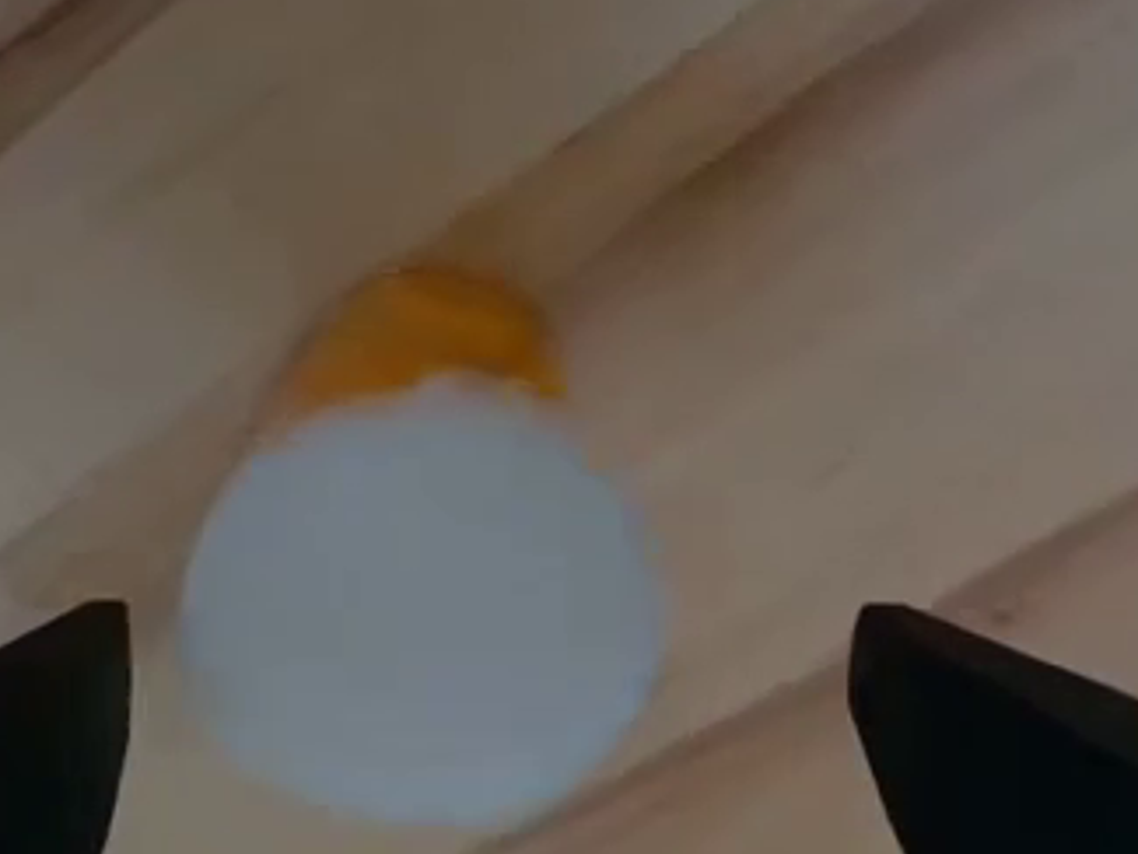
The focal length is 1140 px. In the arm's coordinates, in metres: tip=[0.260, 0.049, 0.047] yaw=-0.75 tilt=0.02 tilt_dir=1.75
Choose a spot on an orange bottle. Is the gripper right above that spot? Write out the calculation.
Orange bottle: pixel (425, 579)
Spot straight below the gripper: (512, 662)
Error right in the picture ~ -0.008 m
Error up in the picture ~ 0.012 m
Picture right, in the arm's axes = (cos(yaw), sin(yaw)) = (cos(-0.75), sin(-0.75)) = (0.732, -0.682)
Picture up, in the arm's axes = (-sin(yaw), cos(yaw)) = (0.682, 0.732)
Move = error right * picture right + error up * picture up = -0.008 * (0.732, -0.682) + 0.012 * (0.682, 0.732) = (0.002, 0.014) m
New position = tip + move = (0.260, 0.049) + (0.002, 0.014) = (0.262, 0.063) m
Length of the move = sqrt(0.002**2 + 0.014**2) = 0.014 m
Lined up (within 0.02 m)? 0.014 < 0.02, so yes
